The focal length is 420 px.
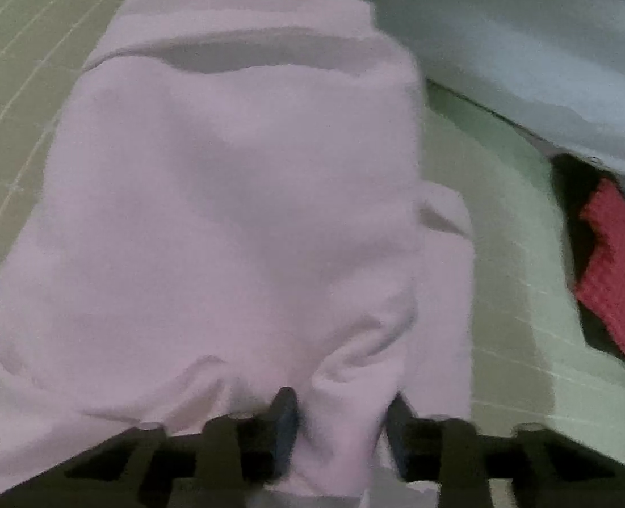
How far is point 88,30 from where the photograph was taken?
0.250 meters

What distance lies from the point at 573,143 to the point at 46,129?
0.525 metres

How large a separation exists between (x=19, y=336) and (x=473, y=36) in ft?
1.368

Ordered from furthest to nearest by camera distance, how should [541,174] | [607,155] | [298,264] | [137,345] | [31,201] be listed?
1. [541,174]
2. [607,155]
3. [31,201]
4. [298,264]
5. [137,345]

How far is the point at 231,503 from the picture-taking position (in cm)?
6.1

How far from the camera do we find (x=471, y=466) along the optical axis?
0.070m

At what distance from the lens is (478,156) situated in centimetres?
43.8

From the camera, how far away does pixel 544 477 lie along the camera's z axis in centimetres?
6.3

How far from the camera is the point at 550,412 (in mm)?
332

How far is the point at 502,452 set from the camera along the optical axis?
80 mm

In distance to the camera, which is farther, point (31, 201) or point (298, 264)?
point (31, 201)

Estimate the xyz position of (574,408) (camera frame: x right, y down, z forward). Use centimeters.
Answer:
(27.4, 15.8, 35.5)

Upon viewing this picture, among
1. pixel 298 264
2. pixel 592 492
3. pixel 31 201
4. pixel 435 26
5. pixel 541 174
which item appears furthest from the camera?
pixel 541 174

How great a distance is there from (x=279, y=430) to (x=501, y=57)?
15.91 inches

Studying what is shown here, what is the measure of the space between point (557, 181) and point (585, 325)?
9.25 inches

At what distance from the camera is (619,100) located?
1.119 ft

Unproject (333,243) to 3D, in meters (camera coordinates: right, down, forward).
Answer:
(0.008, -0.004, 0.155)

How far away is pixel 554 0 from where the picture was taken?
0.280 m

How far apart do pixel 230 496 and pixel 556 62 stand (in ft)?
1.450

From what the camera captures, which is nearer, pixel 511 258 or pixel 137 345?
pixel 137 345

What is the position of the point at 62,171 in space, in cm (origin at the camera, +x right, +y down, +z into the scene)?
(-9.5, -3.3, 13.7)

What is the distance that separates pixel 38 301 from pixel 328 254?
10.9 centimetres

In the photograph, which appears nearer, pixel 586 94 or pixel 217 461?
pixel 217 461
